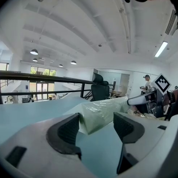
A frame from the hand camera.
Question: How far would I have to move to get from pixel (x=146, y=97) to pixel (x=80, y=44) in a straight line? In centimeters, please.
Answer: Straight line: 501cm.

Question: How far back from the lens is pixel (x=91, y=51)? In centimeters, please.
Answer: 439cm, roughly.

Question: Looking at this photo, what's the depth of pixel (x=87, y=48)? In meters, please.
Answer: Around 4.02m.

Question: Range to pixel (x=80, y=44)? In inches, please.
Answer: Pixel (x=80, y=44) sits about 141in away.

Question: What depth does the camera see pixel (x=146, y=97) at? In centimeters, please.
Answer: 11cm.

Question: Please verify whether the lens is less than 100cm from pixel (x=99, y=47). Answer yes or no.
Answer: No.

